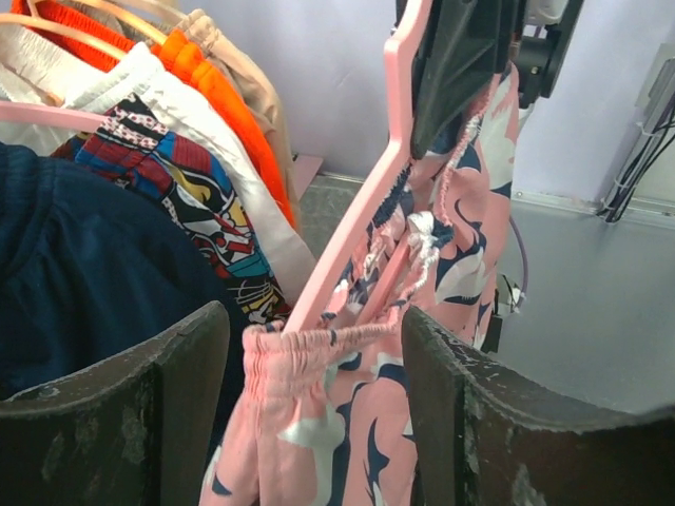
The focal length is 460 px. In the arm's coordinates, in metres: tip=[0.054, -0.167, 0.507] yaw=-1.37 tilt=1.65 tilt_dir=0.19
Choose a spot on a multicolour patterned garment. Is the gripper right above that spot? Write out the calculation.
Multicolour patterned garment: at (316, 448)
Spot straight below the gripper: (322, 386)
Offset right in the picture ≈ -0.003 m
Offset up in the picture ≈ -0.020 m
Picture right, in the arm's axes = (cos(yaw), sin(yaw)) = (cos(-1.37), sin(-1.37)) = (0.199, -0.980)
Picture up, in the arm's axes = (-sin(yaw), cos(yaw)) = (0.980, 0.199)
Move = offset right × picture right + offset up × picture up = -0.003 × (0.199, -0.980) + (-0.020) × (0.980, 0.199) = (-0.020, -0.001) m
Target = tip + move = (0.054, -0.167) + (-0.020, -0.001) = (0.034, -0.168) m
Length of the move = √((-0.020)² + (-0.001)²) = 0.02002 m
Lined up (within 0.02 m)? 0.02002 ≥ 0.02, so no
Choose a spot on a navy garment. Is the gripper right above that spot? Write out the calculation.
Navy garment: at (87, 273)
Spot straight below the gripper: (322, 386)
Offset right in the picture ≈ -0.195 m
Offset up in the picture ≈ 0.146 m
Picture right, in the arm's axes = (cos(yaw), sin(yaw)) = (cos(-1.37), sin(-1.37)) = (0.199, -0.980)
Picture up, in the arm's axes = (-sin(yaw), cos(yaw)) = (0.980, 0.199)
Move = offset right × picture right + offset up × picture up = -0.195 × (0.199, -0.980) + 0.146 × (0.980, 0.199) = (0.104, 0.220) m
Target = tip + move = (0.054, -0.167) + (0.104, 0.220) = (0.158, 0.053) m
Length of the move = √(0.104² + 0.220²) = 0.243 m
Lined up (within 0.02 m)? 0.243 ≥ 0.02, so no
